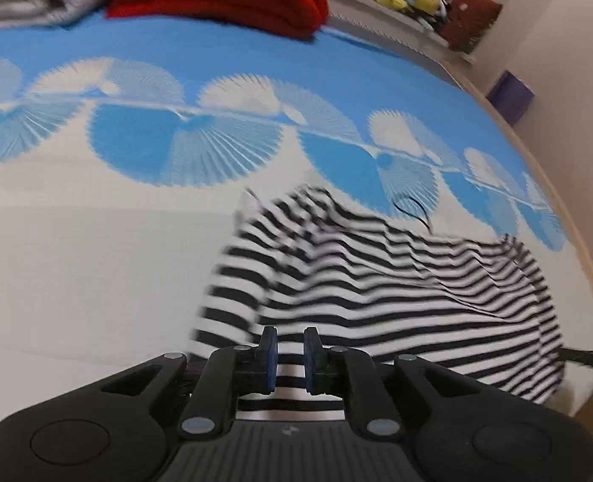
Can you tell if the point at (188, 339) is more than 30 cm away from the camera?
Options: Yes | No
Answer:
No
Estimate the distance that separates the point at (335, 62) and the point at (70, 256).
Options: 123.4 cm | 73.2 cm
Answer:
73.2 cm
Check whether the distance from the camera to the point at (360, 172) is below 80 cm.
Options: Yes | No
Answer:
Yes
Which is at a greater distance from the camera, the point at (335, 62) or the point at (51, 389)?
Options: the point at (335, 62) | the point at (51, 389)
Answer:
the point at (335, 62)
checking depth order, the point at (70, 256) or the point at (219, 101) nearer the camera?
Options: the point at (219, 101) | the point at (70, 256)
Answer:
the point at (70, 256)
